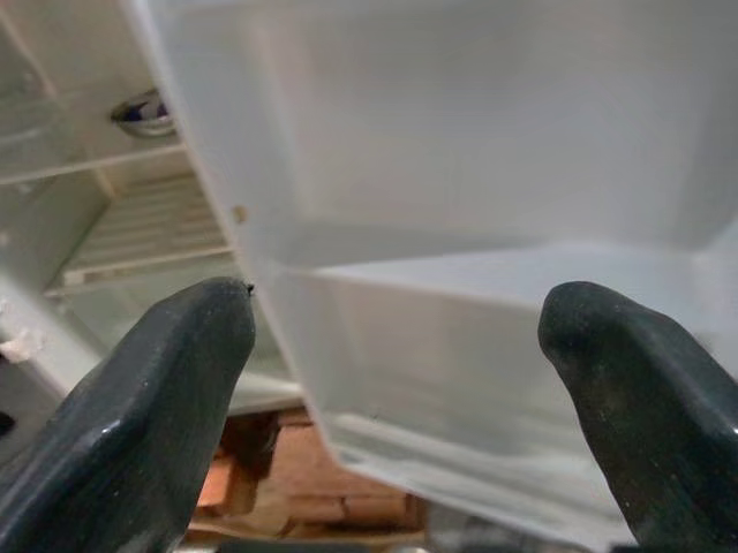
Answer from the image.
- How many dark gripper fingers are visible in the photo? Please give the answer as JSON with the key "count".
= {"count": 2}
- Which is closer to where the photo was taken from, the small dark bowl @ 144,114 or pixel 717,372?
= pixel 717,372
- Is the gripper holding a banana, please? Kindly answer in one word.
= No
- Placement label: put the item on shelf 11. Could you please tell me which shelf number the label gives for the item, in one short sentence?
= The label says the item goes on shelf 11.
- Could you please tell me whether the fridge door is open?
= Yes, the fridge door is open.
